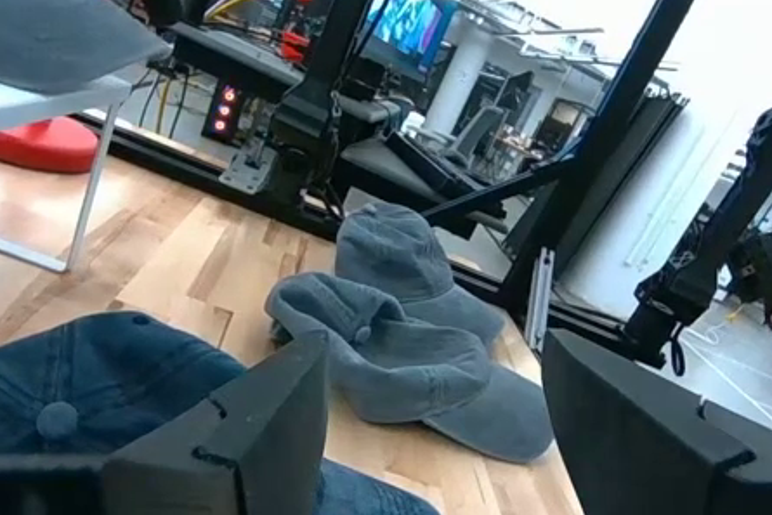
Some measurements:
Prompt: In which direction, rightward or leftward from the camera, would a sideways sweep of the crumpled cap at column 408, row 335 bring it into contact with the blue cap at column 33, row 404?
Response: Leftward

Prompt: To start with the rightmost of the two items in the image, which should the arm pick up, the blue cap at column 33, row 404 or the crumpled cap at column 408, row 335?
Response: The crumpled cap

